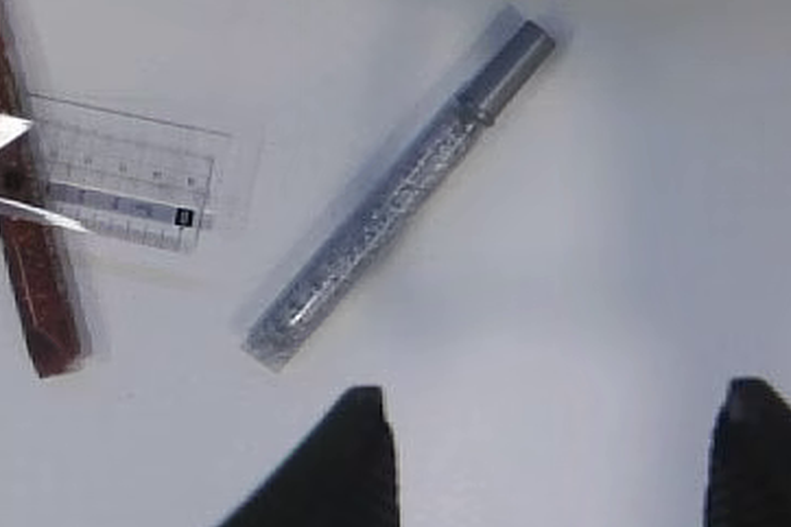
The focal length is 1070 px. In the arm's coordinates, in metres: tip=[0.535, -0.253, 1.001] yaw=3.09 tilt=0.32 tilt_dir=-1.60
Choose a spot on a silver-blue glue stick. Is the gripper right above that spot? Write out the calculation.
Silver-blue glue stick: at (405, 189)
Where the gripper would land: (540, 199)
Gap right in the picture ≈ -0.039 m
Gap up in the picture ≈ 0.005 m
Picture right, in the arm's axes = (cos(yaw), sin(yaw)) = (cos(3.09), sin(3.09)) = (-0.999, 0.052)
Picture up, in the arm's axes = (-sin(yaw), cos(yaw)) = (-0.052, -0.999)
Move = gap right × picture right + gap up × picture up = -0.039 × (-0.999, 0.052) + 0.005 × (-0.052, -0.999) = (0.039, -0.007) m
New position = tip + move = (0.535, -0.253) + (0.039, -0.007) = (0.574, -0.260) m
Distance to move = √(0.039² + (-0.007)²) = 0.040 m
Lined up (within 0.02 m)? 0.040 ≥ 0.02, so no
